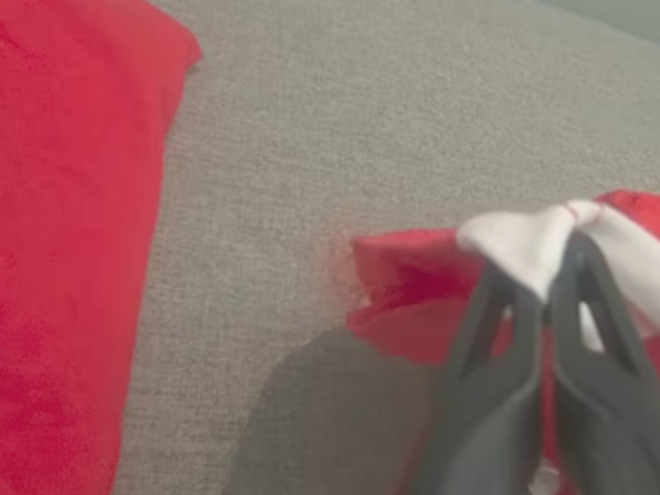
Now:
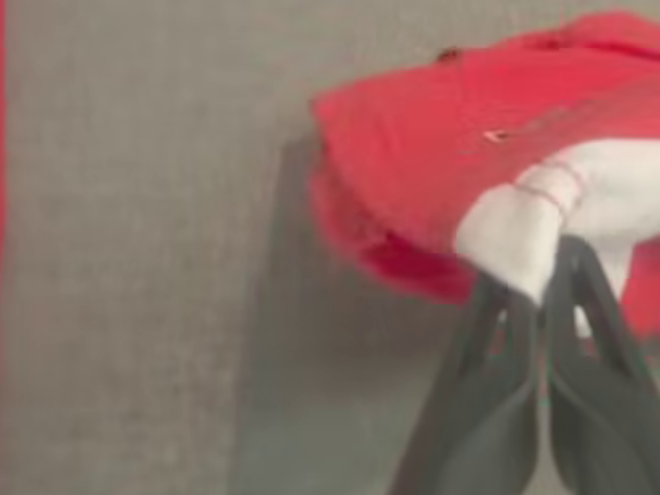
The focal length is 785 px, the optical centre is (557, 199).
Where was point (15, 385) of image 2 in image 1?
out of view
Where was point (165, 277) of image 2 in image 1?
out of view
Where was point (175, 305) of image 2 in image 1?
out of view
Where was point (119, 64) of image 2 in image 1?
[243, 319]
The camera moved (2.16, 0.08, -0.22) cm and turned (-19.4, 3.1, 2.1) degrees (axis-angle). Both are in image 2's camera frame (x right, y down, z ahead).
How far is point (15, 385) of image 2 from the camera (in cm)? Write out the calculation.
Same point in image 1: out of view, so can't triangulate
Estimated depth ~ 17.2 cm
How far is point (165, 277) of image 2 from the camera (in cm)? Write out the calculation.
Same point in image 1: out of view, so can't triangulate
Estimated depth ~ 19.8 cm
